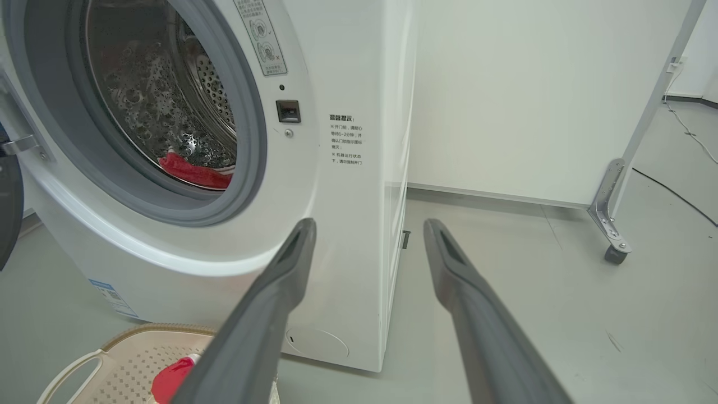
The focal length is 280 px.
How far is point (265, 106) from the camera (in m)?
0.254
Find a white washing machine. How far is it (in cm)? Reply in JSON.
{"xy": [213, 111], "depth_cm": 65.5}
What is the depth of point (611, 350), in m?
0.500
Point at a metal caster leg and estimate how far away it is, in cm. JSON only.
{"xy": [619, 248], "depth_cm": 65.8}
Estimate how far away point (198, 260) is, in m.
0.407
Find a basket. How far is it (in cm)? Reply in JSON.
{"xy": [150, 345], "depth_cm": 42.3}
